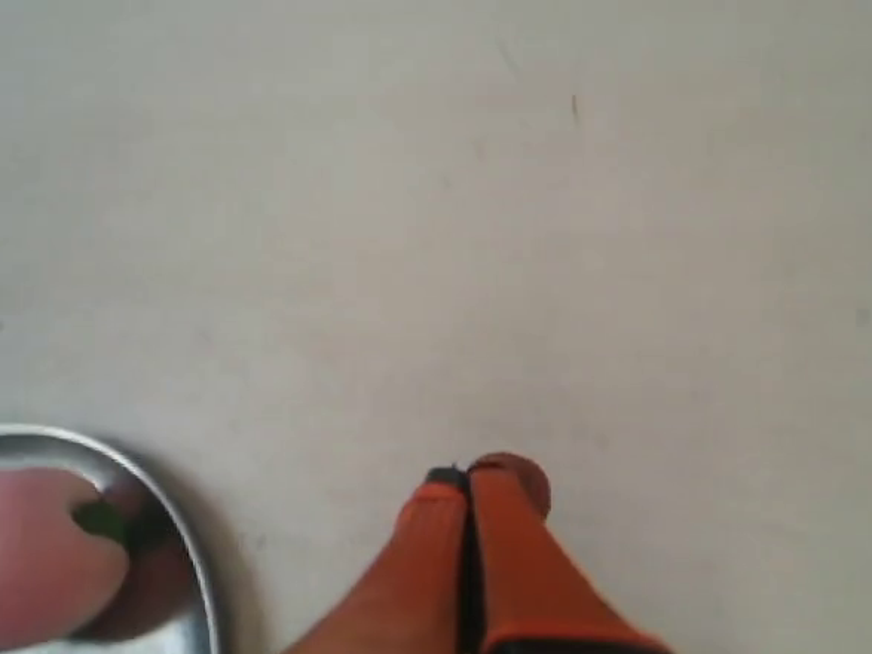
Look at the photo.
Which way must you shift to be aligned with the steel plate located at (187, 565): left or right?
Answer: Looks like left.
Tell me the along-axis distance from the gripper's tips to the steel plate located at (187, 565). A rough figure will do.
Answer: Something like 186mm.
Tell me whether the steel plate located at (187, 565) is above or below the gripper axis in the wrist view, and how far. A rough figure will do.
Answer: Should be 154mm down.
